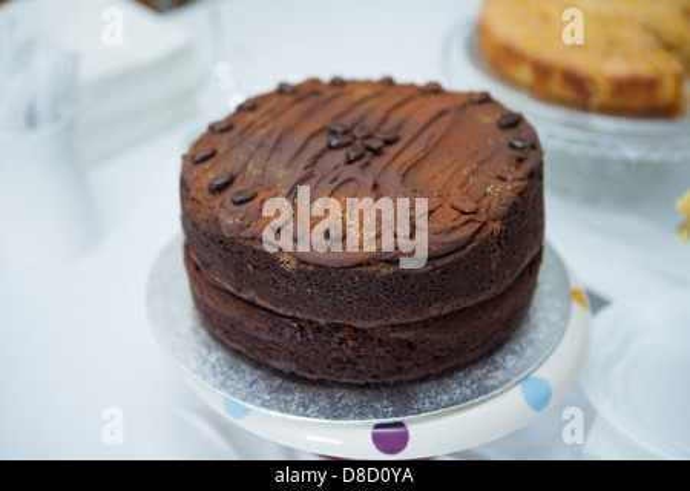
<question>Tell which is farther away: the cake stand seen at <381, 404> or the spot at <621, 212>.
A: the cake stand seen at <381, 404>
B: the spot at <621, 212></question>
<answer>B</answer>
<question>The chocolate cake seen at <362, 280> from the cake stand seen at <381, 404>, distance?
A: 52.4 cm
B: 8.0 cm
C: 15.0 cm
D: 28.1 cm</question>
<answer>B</answer>
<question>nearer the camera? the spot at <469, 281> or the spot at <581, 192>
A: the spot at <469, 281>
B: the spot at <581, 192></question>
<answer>A</answer>
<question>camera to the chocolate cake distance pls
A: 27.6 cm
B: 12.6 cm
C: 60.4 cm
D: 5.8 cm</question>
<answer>C</answer>
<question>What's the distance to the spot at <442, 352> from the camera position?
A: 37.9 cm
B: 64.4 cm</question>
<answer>B</answer>
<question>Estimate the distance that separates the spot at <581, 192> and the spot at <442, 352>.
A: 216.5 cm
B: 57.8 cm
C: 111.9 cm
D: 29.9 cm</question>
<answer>D</answer>
